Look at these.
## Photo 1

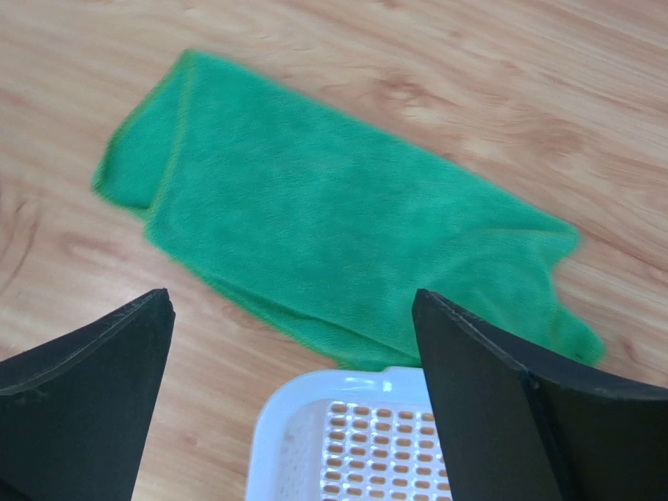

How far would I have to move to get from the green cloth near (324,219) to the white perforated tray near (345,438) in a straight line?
around 15.8cm
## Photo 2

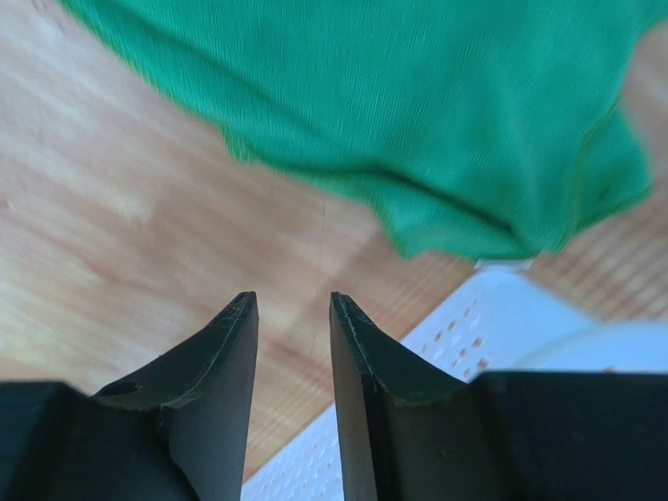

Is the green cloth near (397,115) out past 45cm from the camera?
no
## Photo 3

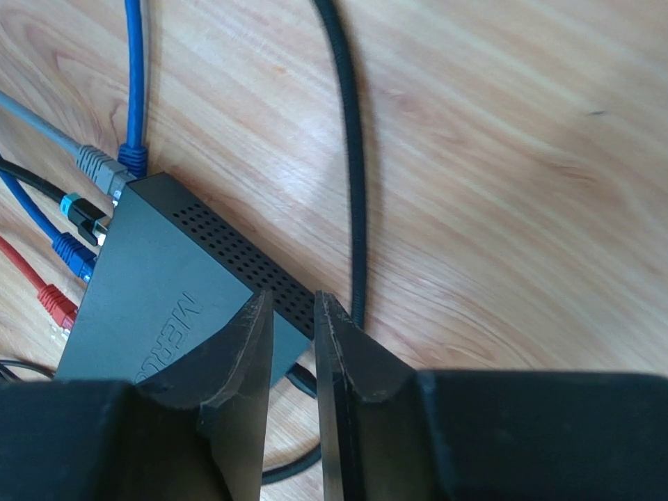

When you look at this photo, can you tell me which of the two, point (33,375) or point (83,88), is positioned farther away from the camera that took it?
point (33,375)
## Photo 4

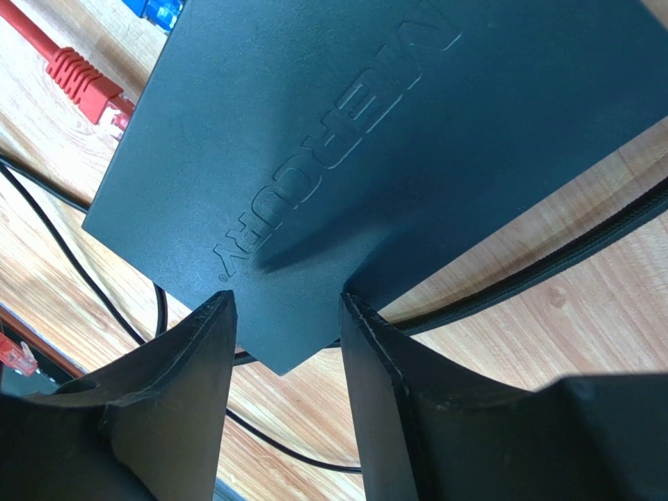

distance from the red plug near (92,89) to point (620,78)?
around 14.3cm
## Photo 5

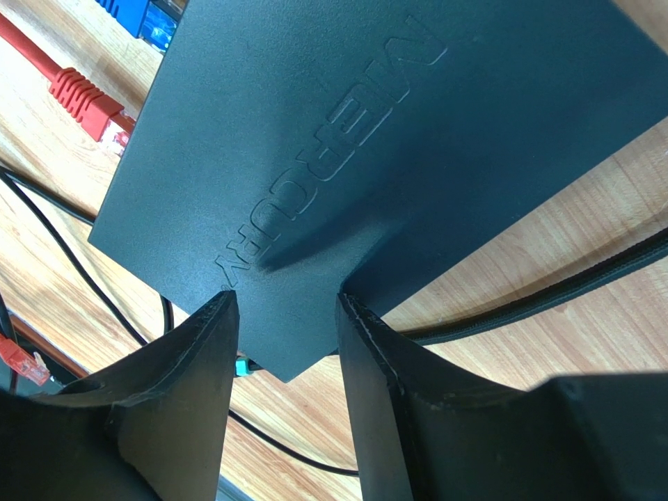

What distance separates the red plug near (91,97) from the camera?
around 14.1cm
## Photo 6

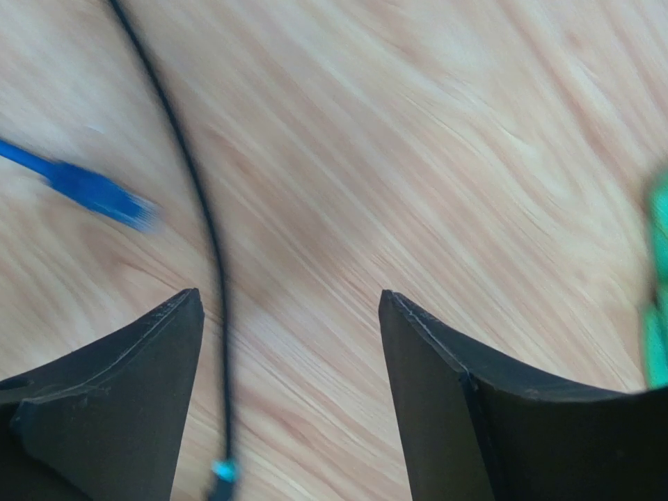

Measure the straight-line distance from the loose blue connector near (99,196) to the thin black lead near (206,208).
around 4.3cm
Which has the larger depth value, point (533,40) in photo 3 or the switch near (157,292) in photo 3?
the switch near (157,292) in photo 3
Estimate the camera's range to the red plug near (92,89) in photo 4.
around 13.7cm
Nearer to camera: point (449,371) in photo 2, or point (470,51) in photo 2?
point (470,51) in photo 2
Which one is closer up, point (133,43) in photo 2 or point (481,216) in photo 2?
point (133,43) in photo 2
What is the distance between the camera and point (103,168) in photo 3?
around 18.5cm
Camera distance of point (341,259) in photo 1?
around 30.9cm
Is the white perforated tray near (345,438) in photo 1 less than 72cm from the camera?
yes
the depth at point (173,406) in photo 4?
around 7.3cm
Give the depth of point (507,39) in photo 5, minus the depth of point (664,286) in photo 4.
-5.3cm
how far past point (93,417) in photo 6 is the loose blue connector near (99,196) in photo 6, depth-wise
around 10.7cm
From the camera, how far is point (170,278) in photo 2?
around 23.4cm
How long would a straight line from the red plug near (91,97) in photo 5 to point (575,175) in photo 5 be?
around 14.5cm
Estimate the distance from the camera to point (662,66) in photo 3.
around 12.8cm
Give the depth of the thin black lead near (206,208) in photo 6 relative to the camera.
around 19.2cm
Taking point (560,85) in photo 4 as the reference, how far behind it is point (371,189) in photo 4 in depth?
around 2.5cm
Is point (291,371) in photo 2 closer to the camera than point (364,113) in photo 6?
no
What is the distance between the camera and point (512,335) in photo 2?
around 21.8cm
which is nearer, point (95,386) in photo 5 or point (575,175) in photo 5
point (95,386) in photo 5
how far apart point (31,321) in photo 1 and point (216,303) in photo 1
around 13.7cm
